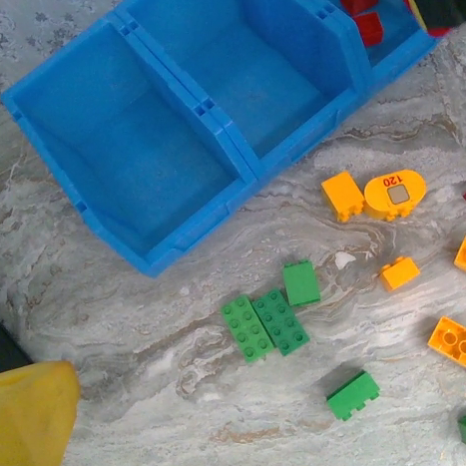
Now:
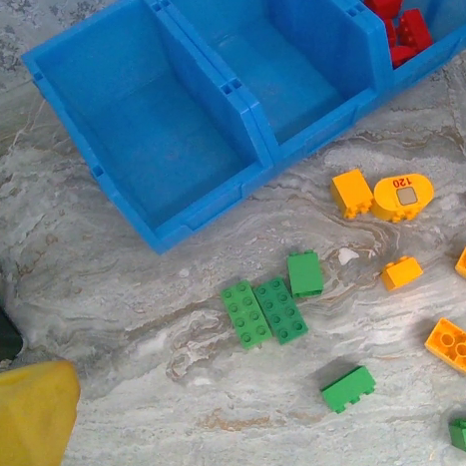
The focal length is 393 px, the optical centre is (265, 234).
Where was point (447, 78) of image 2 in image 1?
[434, 62]
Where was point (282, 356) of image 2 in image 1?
[287, 366]
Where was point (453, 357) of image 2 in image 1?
[457, 356]
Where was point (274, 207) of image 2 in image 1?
[267, 216]
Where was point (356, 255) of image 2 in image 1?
[353, 258]
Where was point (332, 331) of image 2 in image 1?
[335, 337]
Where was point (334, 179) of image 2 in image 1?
[323, 183]
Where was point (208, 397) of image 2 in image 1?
[218, 412]
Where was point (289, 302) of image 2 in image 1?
[288, 313]
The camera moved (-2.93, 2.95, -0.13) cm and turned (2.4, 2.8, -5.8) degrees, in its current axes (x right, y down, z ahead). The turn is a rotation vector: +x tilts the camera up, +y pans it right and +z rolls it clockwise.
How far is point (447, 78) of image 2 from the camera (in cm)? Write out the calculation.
Match in image 1: (434, 62)
Lens distortion: small
Without the rotation = (434, 62) rotated by (-2.4, -2.8, 5.8) degrees = (424, 101)
Parallax in x = 424 - 447 = -23 px
Pixels from centre = 424 - 265 = 159 px
Depth = (focal length * move right - pixels from centre * move ahead) / parallax = (393 * (-2.93) - 159 * (-0.13)) / (-23) = (-1151.49 - (-20.67)) / (-23) = -1130.82 / (-23) = 49.2 cm
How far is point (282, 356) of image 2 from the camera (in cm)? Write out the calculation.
Match in image 1: (287, 366)
Lens distortion: small
Without the rotation = (287, 366) rotated by (-2.4, -2.8, 5.8) degrees = (254, 385)
Parallax in y = 385 - 356 = 29 px
Pixels from centre = 385 - 234 = 151 px
Depth = (focal length * move down - pixels from centre * move ahead) / parallax = (393 * 2.95 - 151 * (-0.13)) / 29 = (1159.35 - (-19.63)) / 29 = 1178.98 / 29 = 40.7 cm
